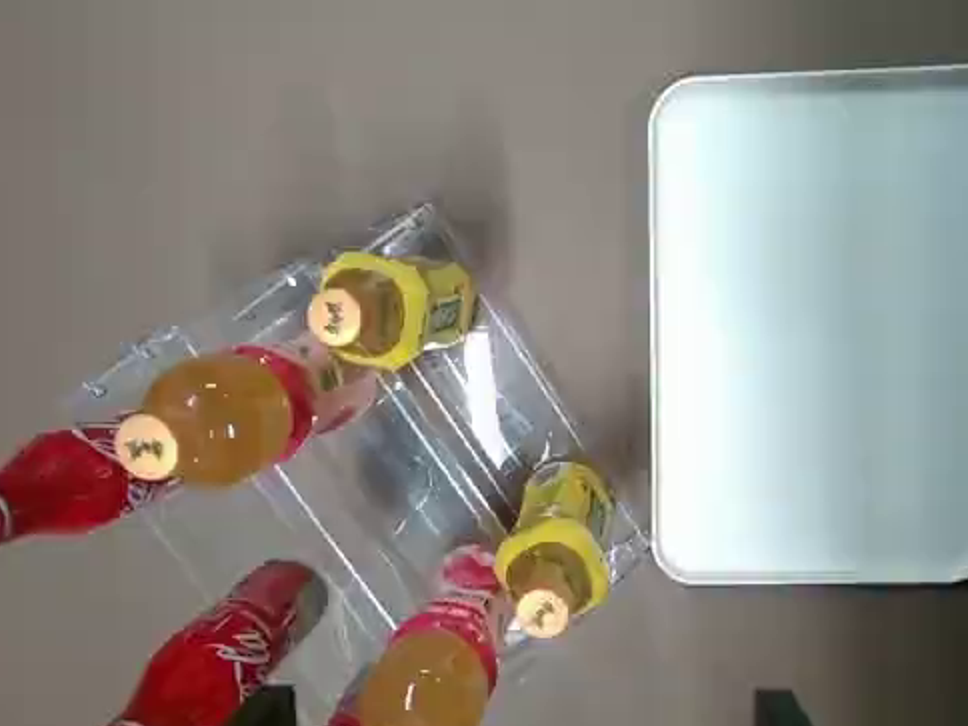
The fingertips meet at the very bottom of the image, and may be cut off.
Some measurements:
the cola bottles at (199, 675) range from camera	38 cm
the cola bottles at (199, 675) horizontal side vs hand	Left
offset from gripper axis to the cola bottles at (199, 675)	Left by 18 cm; down by 9 cm
